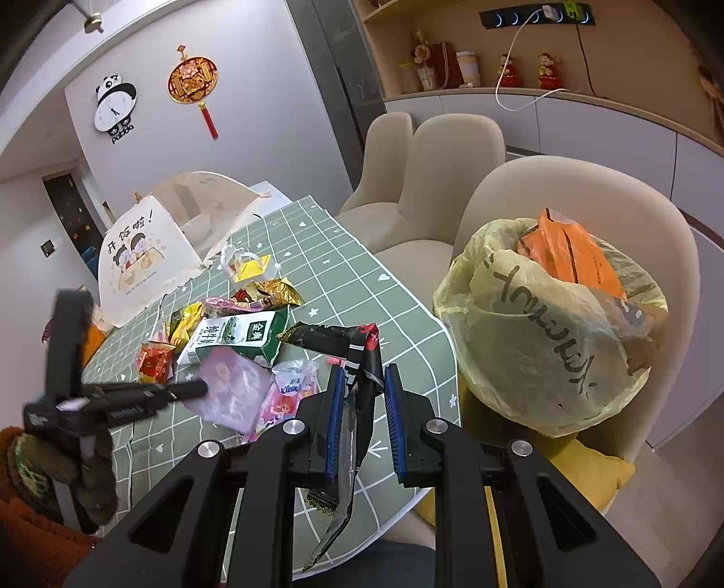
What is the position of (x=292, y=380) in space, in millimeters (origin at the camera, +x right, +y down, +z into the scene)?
(-69, 74, 258)

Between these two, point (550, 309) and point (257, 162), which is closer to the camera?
point (550, 309)

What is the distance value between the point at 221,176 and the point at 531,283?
0.912 m

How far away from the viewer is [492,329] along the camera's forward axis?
0.742 feet

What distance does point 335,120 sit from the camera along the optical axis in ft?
5.508

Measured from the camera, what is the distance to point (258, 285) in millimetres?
365

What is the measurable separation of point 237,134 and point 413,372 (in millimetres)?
2053

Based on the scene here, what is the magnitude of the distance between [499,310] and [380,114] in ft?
4.623

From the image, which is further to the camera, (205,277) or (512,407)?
(205,277)

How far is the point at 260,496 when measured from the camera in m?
0.049

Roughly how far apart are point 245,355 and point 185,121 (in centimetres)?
200.4

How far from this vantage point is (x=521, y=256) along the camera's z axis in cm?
19.5

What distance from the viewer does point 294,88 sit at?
1.530 meters

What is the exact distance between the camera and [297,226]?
56.8 cm

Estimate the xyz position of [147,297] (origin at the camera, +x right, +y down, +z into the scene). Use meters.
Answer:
(-0.529, -0.017, 0.536)

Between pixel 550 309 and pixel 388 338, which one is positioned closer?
pixel 550 309

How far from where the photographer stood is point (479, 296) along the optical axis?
244 millimetres
